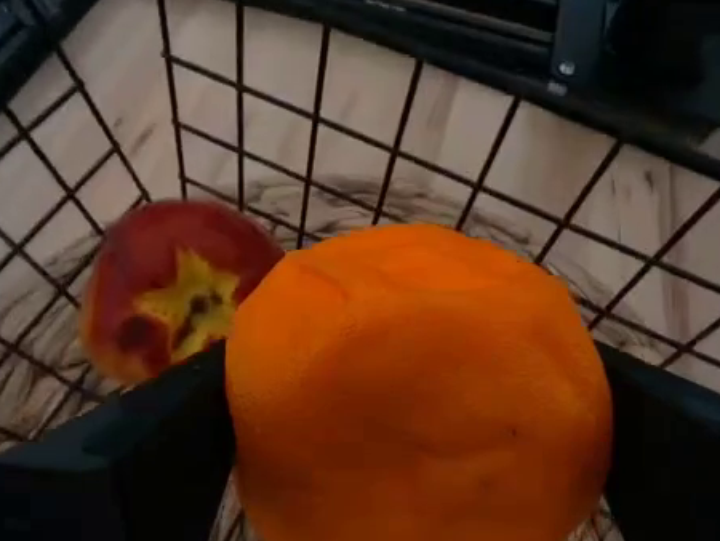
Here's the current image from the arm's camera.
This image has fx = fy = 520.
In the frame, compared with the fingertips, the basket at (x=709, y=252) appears higher.
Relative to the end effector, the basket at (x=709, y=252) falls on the right.
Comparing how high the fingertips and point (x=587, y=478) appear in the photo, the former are higher.
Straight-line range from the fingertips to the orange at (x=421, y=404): 3 cm.
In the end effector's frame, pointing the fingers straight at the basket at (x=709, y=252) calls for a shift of 18 cm to the right and 3 cm down.
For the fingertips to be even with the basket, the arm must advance 17 cm.
